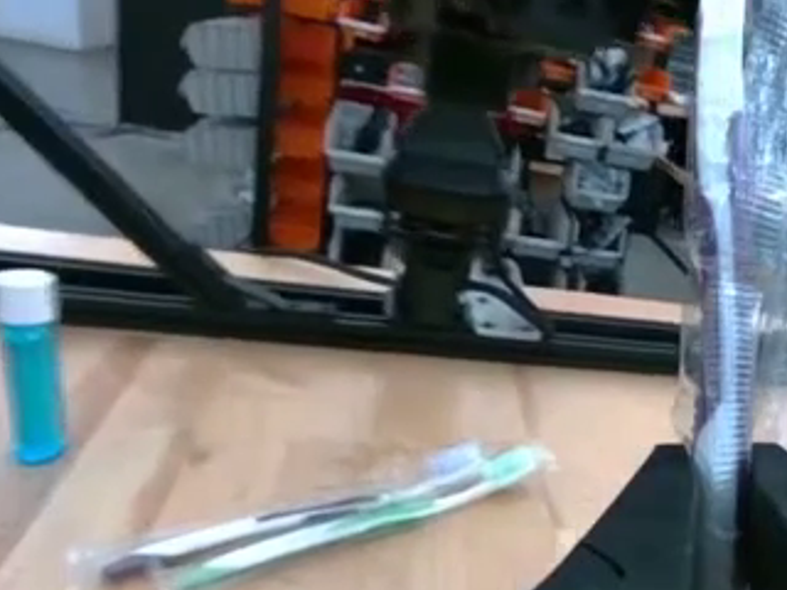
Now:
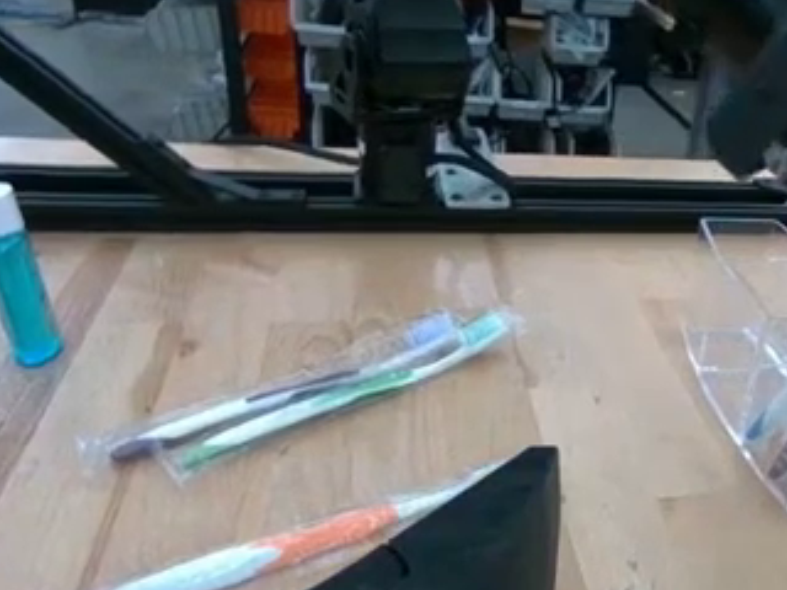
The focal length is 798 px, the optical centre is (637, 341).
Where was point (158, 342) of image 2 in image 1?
[168, 450]
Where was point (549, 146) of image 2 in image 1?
[561, 284]
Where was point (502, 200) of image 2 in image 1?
[532, 332]
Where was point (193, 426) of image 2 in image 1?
[195, 544]
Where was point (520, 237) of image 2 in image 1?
[548, 370]
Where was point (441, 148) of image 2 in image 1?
[474, 276]
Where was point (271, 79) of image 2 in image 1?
[296, 199]
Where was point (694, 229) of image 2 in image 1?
hidden
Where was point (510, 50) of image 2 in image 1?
[531, 191]
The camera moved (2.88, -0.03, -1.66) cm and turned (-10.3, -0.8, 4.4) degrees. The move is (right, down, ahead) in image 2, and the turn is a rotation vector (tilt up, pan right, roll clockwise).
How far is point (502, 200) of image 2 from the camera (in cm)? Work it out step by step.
Same point in image 1: (532, 332)
Lens distortion: small
Without the rotation = (532, 332) rotated by (10.3, 0.8, -4.4) degrees = (536, 195)
Parallax in x = 536 − 502 = 34 px
Pixels from centre = 536 − 637 = -101 px
Depth = (focal length × move right − pixels from centre × move ahead) / parallax = (798 × 2.88 − (-101) × (-1.66)) / 34 = (2298.24 − 167.66) / 34 = 2130.58 / 34 = 62.7 cm
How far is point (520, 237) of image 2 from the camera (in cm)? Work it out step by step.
Same point in image 1: (548, 370)
Lens distortion: small
Without the rotation = (548, 370) rotated by (10.3, 0.8, -4.4) degrees = (555, 232)
Parallax in x = 555 − 520 = 35 px
Pixels from centre = 555 − 637 = -82 px
Depth = (focal length × move right − pixels from centre × move ahead) / parallax = (798 × 2.88 − (-82) × (-1.66)) / 35 = (2298.24 − 136.12) / 35 = 2162.12 / 35 = 61.8 cm
